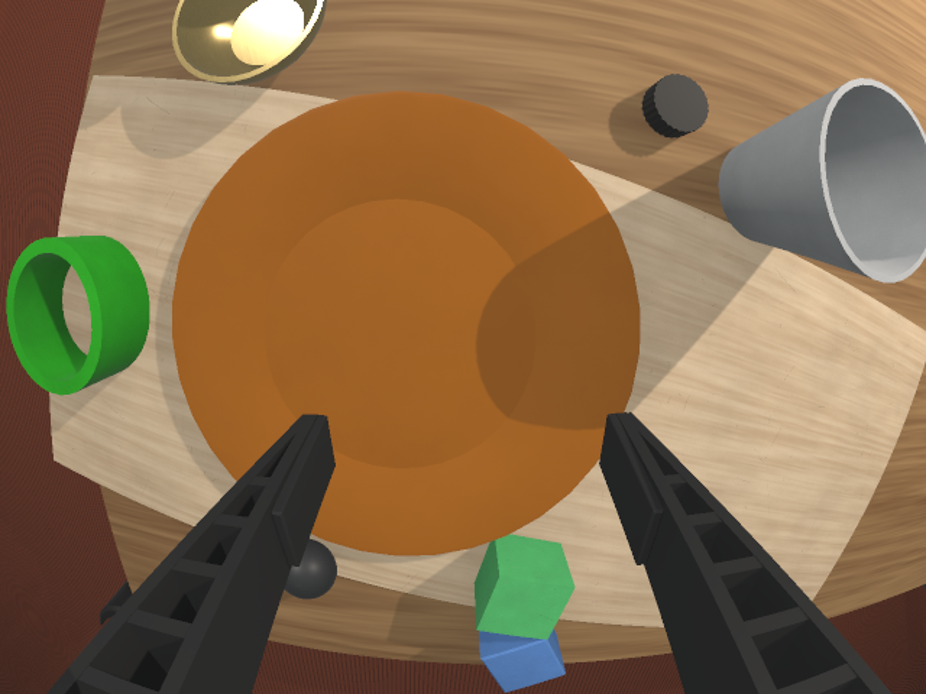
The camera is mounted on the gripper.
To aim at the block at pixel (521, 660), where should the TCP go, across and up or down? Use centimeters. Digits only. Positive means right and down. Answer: [3.6, 21.6]
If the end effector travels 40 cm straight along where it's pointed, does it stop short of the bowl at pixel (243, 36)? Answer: no
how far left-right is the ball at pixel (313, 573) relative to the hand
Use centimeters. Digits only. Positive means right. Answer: -9.0
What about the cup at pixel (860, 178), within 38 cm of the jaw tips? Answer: yes
